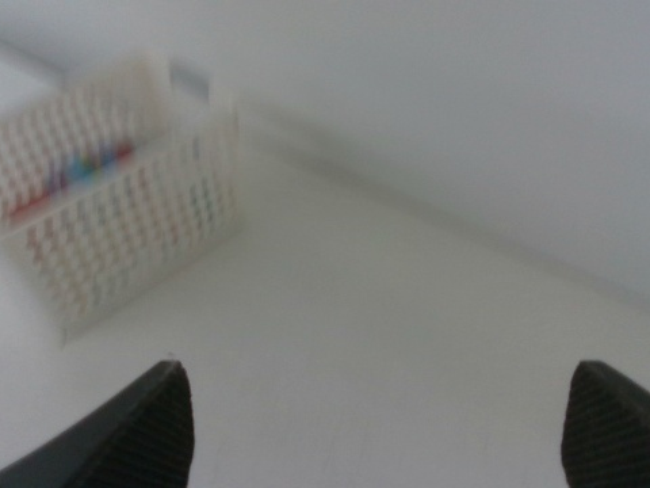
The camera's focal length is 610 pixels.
From the lens, pixel column 49, row 328 is about 56.6 centimetres away.
The distance from the camera to pixel column 420, row 183 is 68.2 centimetres.
Along the camera's viewing axis, pixel column 522, row 457 is 48.2 centimetres out.
From the lens, pixel column 622, row 412 is about 9.5 centimetres away.
